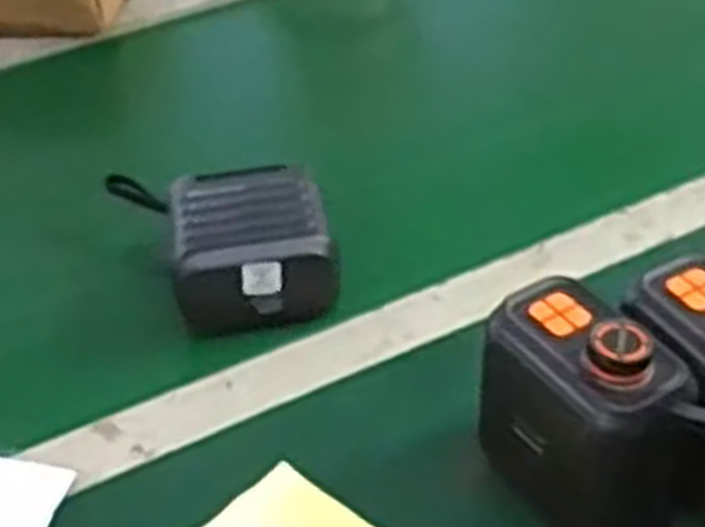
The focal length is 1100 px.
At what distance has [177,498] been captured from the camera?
1.685 feet

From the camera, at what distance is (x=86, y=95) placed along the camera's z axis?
33.84 inches

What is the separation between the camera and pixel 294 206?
60.6cm

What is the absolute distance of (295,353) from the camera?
0.589 meters

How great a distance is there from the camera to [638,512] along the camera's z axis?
18.96 inches

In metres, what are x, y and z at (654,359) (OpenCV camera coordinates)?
(0.120, 0.038, 0.436)

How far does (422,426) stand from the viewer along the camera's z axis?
1.753 ft

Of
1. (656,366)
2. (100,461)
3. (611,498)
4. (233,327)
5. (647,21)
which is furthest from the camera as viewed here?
(647,21)

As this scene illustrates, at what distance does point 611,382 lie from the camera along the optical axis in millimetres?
434

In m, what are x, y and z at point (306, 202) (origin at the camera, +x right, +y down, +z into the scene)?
(-0.025, -0.034, 0.612)

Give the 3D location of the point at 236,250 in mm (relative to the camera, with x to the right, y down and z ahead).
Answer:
(-62, -7, 582)

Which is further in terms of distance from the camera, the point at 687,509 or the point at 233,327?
the point at 233,327

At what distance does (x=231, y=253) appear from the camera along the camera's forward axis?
581 millimetres

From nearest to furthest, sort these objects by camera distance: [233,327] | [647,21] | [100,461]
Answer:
1. [100,461]
2. [233,327]
3. [647,21]

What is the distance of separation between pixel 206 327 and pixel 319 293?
0.215ft

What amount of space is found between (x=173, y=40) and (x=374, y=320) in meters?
0.386

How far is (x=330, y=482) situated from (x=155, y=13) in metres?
0.512

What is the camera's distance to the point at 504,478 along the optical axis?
0.506m

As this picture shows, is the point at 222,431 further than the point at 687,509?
Yes

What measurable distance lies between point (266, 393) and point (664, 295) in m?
0.209

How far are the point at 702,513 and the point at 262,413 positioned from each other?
0.707ft

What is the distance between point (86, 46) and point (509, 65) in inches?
20.08

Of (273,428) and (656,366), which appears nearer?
(656,366)
